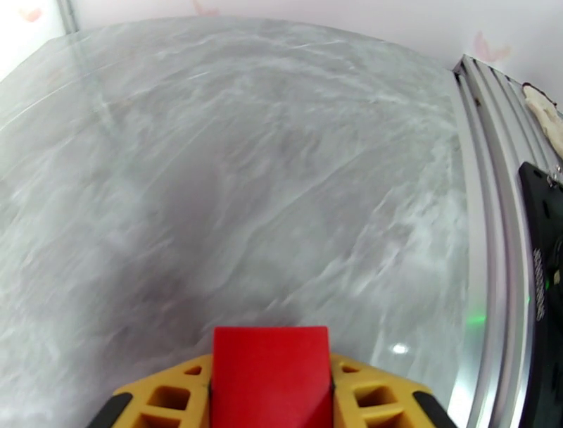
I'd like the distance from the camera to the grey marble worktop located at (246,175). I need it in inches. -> 5.8 in.
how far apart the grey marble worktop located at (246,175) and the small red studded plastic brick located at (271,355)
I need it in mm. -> 96 mm.
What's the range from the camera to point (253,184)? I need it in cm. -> 14.4 cm.
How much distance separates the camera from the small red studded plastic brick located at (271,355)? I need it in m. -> 0.072 m.
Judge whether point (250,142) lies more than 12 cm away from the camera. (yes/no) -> Yes.
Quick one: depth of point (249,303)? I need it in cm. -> 11.3 cm.
